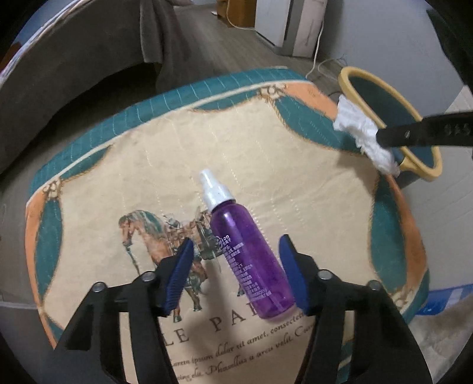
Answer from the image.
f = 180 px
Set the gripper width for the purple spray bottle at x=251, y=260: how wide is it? 0.031 meters
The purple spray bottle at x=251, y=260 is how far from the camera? 0.112 meters
